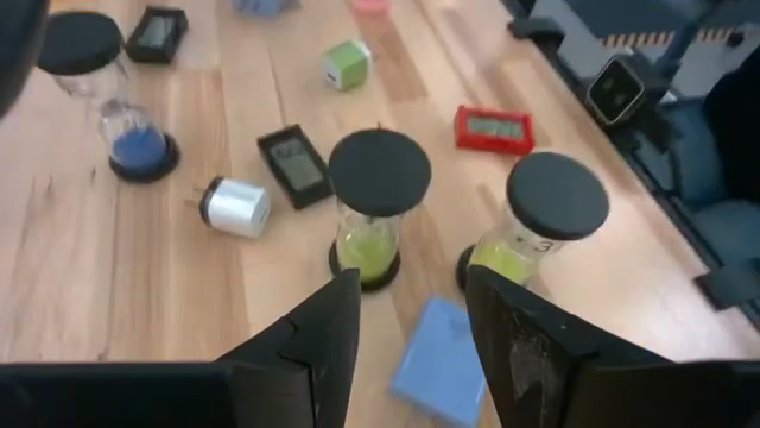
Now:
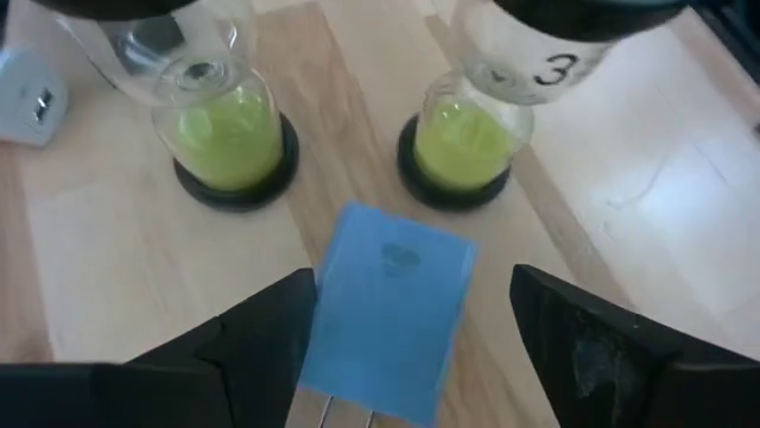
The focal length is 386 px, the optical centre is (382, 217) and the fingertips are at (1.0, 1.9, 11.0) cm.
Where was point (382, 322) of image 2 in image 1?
[446, 368]
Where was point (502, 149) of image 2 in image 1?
[520, 275]
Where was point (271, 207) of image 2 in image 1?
[380, 293]
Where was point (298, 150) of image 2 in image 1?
[398, 260]
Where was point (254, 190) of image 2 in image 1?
[375, 282]
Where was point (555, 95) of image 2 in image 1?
[545, 256]
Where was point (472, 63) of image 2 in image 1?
[506, 231]
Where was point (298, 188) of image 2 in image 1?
[396, 283]
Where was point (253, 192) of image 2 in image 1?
[374, 283]
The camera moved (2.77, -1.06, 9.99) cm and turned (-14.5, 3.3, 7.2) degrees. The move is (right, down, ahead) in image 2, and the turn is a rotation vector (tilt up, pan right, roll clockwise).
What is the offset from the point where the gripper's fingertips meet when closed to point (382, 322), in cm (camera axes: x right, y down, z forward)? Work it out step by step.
In image 1: (446, 368)
Lens distortion: small
Without the rotation = (446, 368) rotated by (14.5, -3.3, -7.2) degrees = (431, 256)
Disparity in y = 256 − 322 = -66 px
Pixels from centre = 256 − 217 = 39 px
Depth = (focal length × move down − pixels from centre × move ahead) / disparity = (386 × (-1.06) − 39 × 9.99) / (-66) = (-409.16 − 389.61) / (-66) = -798.77 / (-66) = 12.1 cm
Right of the camera = (x − centre x) × depth / focal length = (382 − 382) × 12.1 / 386 = 0.0 cm
Down from the camera = (y − centre y) × depth / focal length = (322 − 217) × 12.1 / 386 = 3.3 cm
Offset = (right, down, depth) − fingertips = (0.0, 3.3, 12.1) − (1.0, 1.9, 11.0) = (-1.0, 1.4, 1.1) cm
Would the fingertips close on that exact spot? maybe
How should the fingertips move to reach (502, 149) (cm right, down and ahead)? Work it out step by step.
In image 1: (520, 275)
Lens distortion: small
Without the rotation = (520, 275) rotated by (14.5, -3.3, -7.2) degrees = (495, 161)
Disparity in y = 161 − 149 = 12 px
Pixels from centre = 161 − 217 = -56 px
Depth = (focal length × move down − pixels from centre × move ahead) / disparity = (386 × (-1.06) − (-56) × 9.99) / 12 = (-409.16 − (-559.44)) / 12 = 150.28 / 12 = 12.5 cm
Right of the camera = (x − centre x) × depth / focal length = (502 − 382) × 12.5 / 386 = 3.9 cm
Down from the camera = (y − centre y) × depth / focal length = (149 − 217) × 12.5 / 386 = -2.2 cm
Offset = (right, down, depth) − fingertips = (3.9, -2.2, 12.5) − (1.0, 1.9, 11.0) = (2.9, -4.1, 1.5) cm
Would the fingertips close on that exact spot? no
